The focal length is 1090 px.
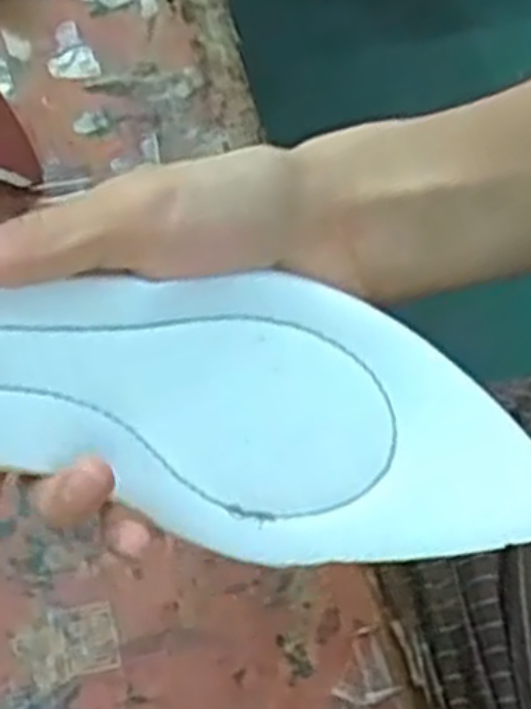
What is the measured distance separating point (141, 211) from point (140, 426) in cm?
6.2

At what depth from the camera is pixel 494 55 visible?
67.83 inches

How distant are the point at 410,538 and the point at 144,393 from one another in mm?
86

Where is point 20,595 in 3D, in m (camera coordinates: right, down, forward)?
(-0.094, 0.092, 0.404)

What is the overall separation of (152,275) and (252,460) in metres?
0.06

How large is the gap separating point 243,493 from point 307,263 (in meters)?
0.07

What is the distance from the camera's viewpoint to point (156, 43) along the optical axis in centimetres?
54.7

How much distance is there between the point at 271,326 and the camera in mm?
300

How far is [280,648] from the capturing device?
15.64 inches

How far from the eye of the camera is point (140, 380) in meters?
0.30

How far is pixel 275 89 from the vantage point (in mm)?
1590

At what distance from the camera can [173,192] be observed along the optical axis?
27.7cm

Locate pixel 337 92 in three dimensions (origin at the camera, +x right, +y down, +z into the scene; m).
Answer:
(0.102, -0.383, 1.633)

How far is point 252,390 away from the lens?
304 mm

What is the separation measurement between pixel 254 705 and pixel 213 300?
0.556 feet

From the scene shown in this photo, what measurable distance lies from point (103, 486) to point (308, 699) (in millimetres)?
159

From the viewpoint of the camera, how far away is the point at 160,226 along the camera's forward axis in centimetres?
27.7

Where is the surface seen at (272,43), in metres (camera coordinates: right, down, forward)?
(0.006, -0.437, 1.564)
